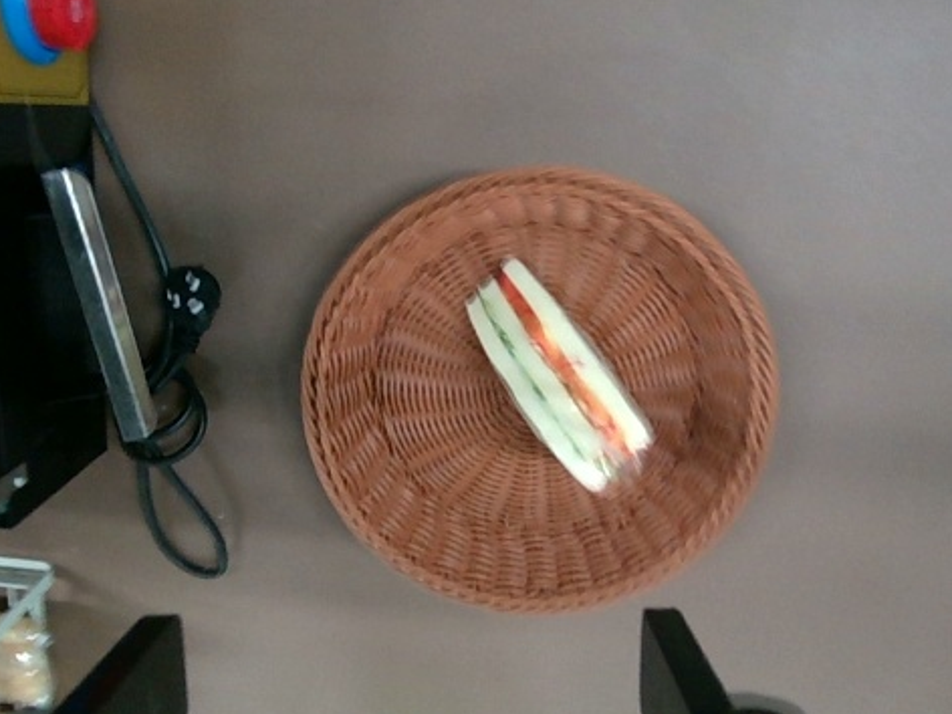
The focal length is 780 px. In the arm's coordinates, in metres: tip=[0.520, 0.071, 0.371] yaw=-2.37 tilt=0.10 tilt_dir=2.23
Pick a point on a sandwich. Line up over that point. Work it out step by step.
Sandwich: at (553, 378)
Spot straight below the gripper: (496, 311)
Error right in the image ≈ 0.033 m
Error up in the image ≈ -0.029 m
Image right, in the arm's axes = (cos(yaw), sin(yaw)) = (cos(-2.37), sin(-2.37)) = (-0.717, -0.697)
Image up, in the arm's axes = (-sin(yaw), cos(yaw)) = (0.697, -0.717)
Move = error right × image right + error up × image up = 0.033 × (-0.717, -0.697) + (-0.029) × (0.697, -0.717) = (-0.044, -0.002) m
Target = tip + move = (0.520, 0.071) + (-0.044, -0.002) = (0.476, 0.069) m
Distance to move = √((-0.044)² + (-0.002)²) = 0.044 m
Lined up to begin with (within 0.02 m)? 0.044 ≥ 0.02, so no
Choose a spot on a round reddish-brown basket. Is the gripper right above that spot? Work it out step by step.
Round reddish-brown basket: at (410, 456)
Spot straight below the gripper: (496, 311)
Error right in the image ≈ -0.062 m
Error up in the image ≈ -0.108 m
Image right, in the arm's axes = (cos(yaw), sin(yaw)) = (cos(-2.37), sin(-2.37)) = (-0.717, -0.697)
Image up, in the arm's axes = (-sin(yaw), cos(yaw)) = (0.697, -0.717)
Move = error right × image right + error up × image up = -0.062 × (-0.717, -0.697) + (-0.108) × (0.697, -0.717) = (-0.031, 0.121) m
Target = tip + move = (0.520, 0.071) + (-0.031, 0.121) = (0.489, 0.192) m
Distance to move = √((-0.031)² + 0.121²) = 0.125 m
Lined up (within 0.02 m)? 0.125 ≥ 0.02, so no
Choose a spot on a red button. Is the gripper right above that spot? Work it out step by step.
Red button: at (67, 9)
Spot straight below the gripper: (496, 311)
Error right in the image ≈ -0.216 m
Error up in the image ≈ 0.167 m
Image right, in the arm's axes = (cos(yaw), sin(yaw)) = (cos(-2.37), sin(-2.37)) = (-0.717, -0.697)
Image up, in the arm's axes = (-sin(yaw), cos(yaw)) = (0.697, -0.717)
Move = error right × image right + error up × image up = -0.216 × (-0.717, -0.697) + 0.167 × (0.697, -0.717) = (0.271, 0.031) m
Target = tip + move = (0.520, 0.071) + (0.271, 0.031) = (0.791, 0.102) m
Distance to move = √(0.271² + 0.031²) = 0.273 m
Lined up (within 0.02 m)? 0.273 ≥ 0.02, so no
